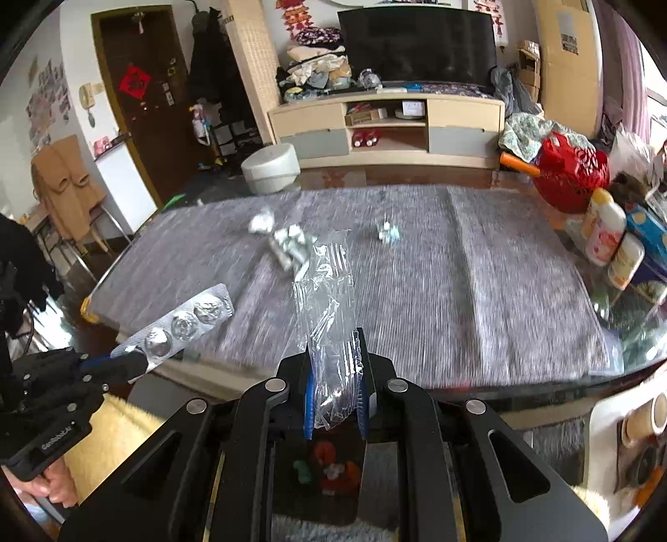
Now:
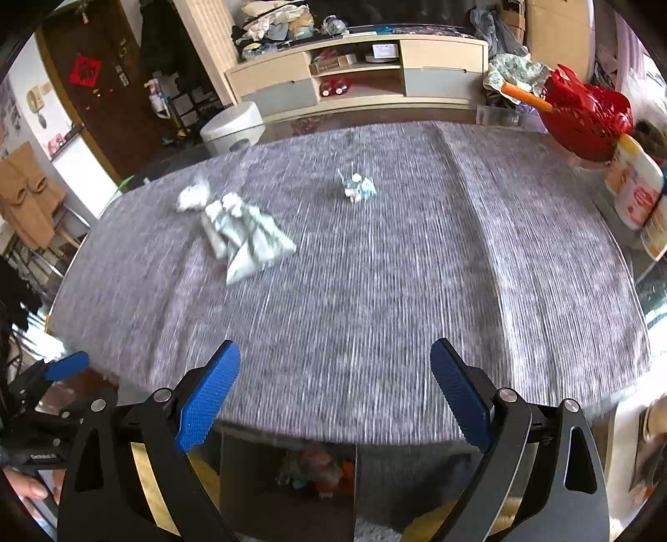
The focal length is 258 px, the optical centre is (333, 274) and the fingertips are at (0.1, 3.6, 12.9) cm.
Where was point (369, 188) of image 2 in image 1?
[395, 234]
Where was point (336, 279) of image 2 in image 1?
[370, 290]
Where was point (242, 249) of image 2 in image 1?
[305, 265]
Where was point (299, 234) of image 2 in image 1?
[346, 260]
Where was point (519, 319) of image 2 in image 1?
[488, 320]
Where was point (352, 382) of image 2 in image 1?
[378, 348]
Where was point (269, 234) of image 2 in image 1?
[325, 258]
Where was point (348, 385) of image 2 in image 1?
[376, 349]
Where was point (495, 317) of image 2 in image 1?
[470, 317]
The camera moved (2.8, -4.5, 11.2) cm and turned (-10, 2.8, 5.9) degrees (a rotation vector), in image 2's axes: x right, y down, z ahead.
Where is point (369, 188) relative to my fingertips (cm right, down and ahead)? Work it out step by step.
Same point in image 1: (395, 234)
Lens distortion: small
Corrected for the turn = (395, 234) rotated by (10, -2.8, -5.9) degrees = (377, 181)
Parallax in x = 377 - 369 = 8 px, too small to triangulate
Estimated depth: about 24.9 cm
Right of the camera: about 3.7 cm
Down from the camera: about -8.8 cm
Offset = (right, down, depth) - fingertips = (3.7, -8.8, 24.9) - (0.1, 3.6, 12.9) = (3.6, -12.4, 12.0) cm
Between the fingers? no
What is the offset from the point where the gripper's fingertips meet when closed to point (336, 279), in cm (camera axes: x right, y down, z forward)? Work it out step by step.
Same point in image 1: (370, 290)
Lens distortion: small
Corrected for the turn = (370, 290) rotated by (10, -2.8, -5.9) degrees = (356, 242)
Parallax in y = 242 - 279 = -37 px
Pixels from centre = 242 - 274 = -32 px
Depth = (focal length * move down - pixels from centre * move ahead) / parallax = (258 * (-4.5) - (-32) * 11.2) / (-37) = (-1161 - (-358.4)) / (-37) = -802.6 / (-37) = 21.7 cm
Right of the camera = (x - centre x) * depth / focal length = (336 - 333) * 21.7 / 258 = 0.3 cm
Down from the camera = (y - centre y) * depth / focal length = (279 - 274) * 21.7 / 258 = 0.4 cm
Offset = (right, down, depth) - fingertips = (0.3, 0.4, 21.7) - (0.1, 3.6, 12.9) = (0.2, -3.2, 8.8) cm
Between the fingers? no
